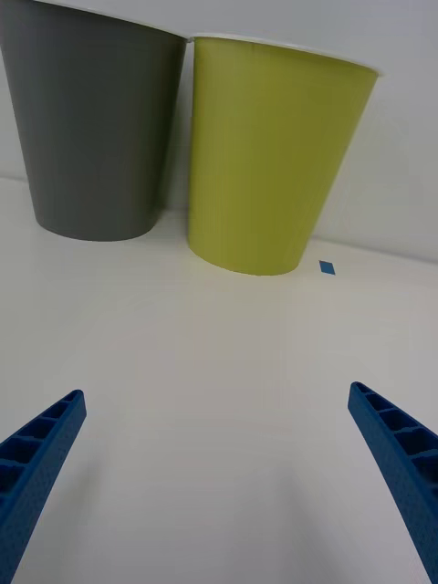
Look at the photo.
* **Euclidean the surface at (192, 507)–the surface at (15, 112):** 42.1 cm
* **the surface at (15, 112) camera distance:** 38.4 cm
* **the surface at (380, 331) depth value:** 37.5 cm
* **the surface at (100, 431) depth value:** 21.9 cm
* **the surface at (276, 161) camera depth:** 35.8 cm
* **camera range gap the surface at (304, 467) over the surface at (192, 507):** 3.2 cm
* **the surface at (276, 210) distance from lens:** 38.9 cm
* **Euclidean distance the surface at (276, 161) to the surface at (100, 431):** 28.9 cm
